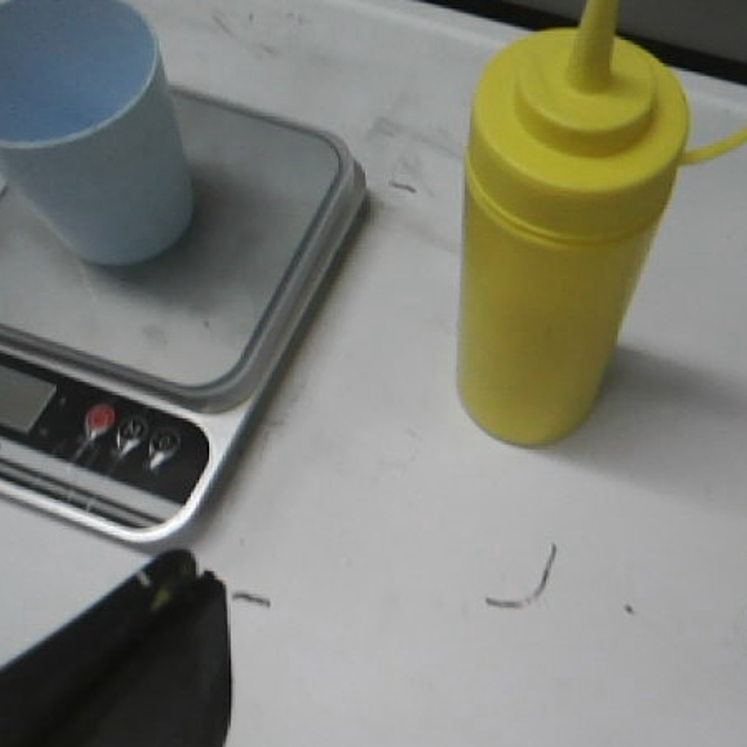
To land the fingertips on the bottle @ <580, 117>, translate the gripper 2.5 cm to the right, 6.0 cm up and 12.6 cm forward.
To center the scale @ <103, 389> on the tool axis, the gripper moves 15.5 cm to the left and 5.1 cm down.
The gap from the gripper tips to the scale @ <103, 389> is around 26.9 cm.
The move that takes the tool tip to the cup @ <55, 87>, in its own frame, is 16.4 cm to the left, 6.5 cm up and 23.7 cm forward.
